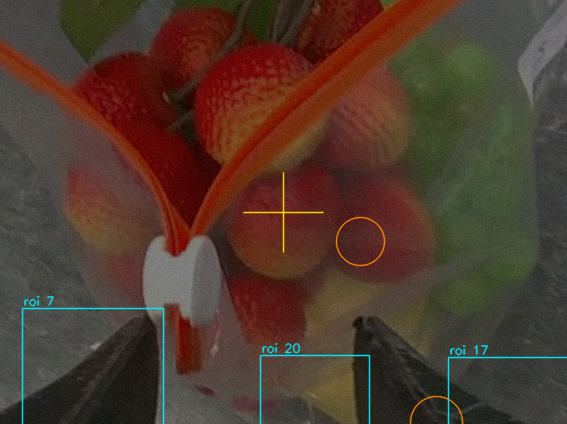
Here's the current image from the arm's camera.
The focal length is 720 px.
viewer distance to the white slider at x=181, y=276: 13.5 centimetres.
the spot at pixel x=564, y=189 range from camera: 36.5 centimetres.
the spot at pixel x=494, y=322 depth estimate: 33.0 centimetres.
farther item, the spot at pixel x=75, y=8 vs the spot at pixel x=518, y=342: The spot at pixel x=518, y=342.
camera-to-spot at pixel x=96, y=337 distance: 35.0 centimetres.
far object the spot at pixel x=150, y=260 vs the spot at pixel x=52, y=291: The spot at pixel x=52, y=291.
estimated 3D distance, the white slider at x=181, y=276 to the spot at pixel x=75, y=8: 10.7 centimetres.
